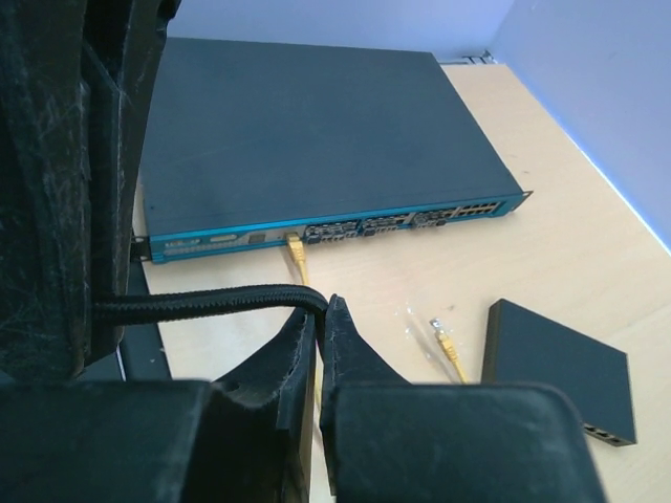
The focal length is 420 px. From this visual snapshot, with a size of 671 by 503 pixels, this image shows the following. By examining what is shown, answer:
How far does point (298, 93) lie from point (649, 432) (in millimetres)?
546

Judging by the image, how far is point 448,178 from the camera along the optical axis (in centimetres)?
49.7

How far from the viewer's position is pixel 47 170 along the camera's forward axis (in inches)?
2.73

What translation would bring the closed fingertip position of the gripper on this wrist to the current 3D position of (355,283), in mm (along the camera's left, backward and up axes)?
(-24, -288, -11)

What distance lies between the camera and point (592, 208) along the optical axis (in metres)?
0.62

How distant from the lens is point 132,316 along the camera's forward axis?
95mm

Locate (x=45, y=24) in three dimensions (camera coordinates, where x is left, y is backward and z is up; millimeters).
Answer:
(43, -61, 34)

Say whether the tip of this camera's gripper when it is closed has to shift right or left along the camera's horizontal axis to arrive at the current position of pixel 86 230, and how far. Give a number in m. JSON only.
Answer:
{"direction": "left", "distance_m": 0.048}

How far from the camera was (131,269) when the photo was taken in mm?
381

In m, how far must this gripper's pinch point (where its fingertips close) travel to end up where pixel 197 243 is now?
0.27

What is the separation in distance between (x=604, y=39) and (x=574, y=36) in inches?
2.10

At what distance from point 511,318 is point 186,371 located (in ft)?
1.06

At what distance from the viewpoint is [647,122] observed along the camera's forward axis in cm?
61.2

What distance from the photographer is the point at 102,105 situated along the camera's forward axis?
8.3cm

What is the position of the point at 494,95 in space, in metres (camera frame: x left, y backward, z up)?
(-0.271, -0.712, 0.275)

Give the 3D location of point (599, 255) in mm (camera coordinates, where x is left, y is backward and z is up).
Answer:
(-360, -565, -1)

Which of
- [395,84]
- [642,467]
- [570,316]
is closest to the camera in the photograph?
[642,467]

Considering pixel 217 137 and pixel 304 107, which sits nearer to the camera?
pixel 217 137

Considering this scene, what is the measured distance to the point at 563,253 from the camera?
0.55m

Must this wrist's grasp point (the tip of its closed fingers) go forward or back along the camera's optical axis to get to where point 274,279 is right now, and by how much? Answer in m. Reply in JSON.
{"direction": "forward", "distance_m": 0.265}

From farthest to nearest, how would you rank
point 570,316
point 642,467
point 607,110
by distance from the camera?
point 607,110
point 570,316
point 642,467

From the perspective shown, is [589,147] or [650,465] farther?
[589,147]

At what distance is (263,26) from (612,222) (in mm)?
591

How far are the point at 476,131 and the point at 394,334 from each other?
1.040 ft

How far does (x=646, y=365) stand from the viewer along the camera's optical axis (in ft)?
1.59

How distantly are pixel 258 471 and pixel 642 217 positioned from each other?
0.77 meters

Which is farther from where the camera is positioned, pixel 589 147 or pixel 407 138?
pixel 589 147
